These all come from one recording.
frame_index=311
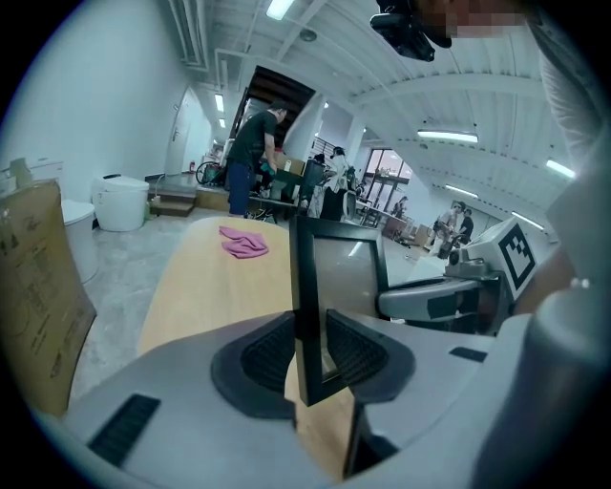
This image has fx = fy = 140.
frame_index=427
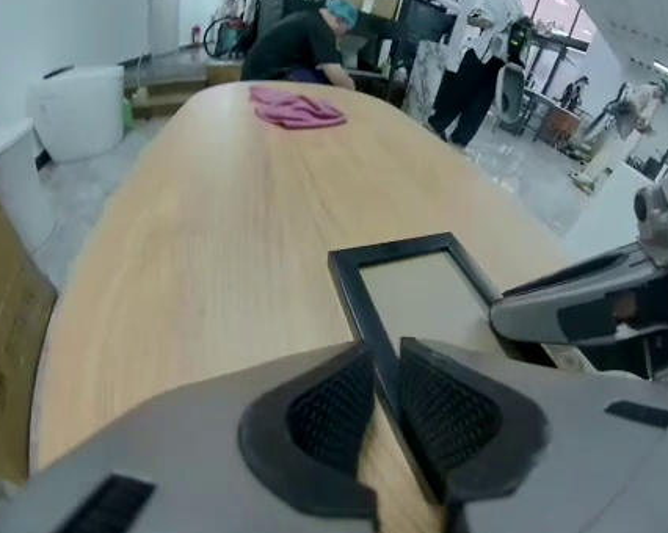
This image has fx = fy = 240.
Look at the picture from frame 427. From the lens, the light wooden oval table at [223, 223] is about 0.19 m away.
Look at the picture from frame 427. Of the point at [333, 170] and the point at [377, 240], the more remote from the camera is the point at [333, 170].
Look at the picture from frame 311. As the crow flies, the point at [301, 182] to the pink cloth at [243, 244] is 1.82 m.
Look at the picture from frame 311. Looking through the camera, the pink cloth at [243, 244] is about 0.47 m away.
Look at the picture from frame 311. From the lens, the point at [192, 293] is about 0.24 m away.
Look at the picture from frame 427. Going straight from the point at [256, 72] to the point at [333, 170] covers 1.27 m.
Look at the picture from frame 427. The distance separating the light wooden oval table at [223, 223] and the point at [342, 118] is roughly 0.31 m.
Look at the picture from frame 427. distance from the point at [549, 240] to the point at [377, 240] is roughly 0.23 m
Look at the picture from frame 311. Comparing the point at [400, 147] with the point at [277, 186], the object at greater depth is the point at [400, 147].
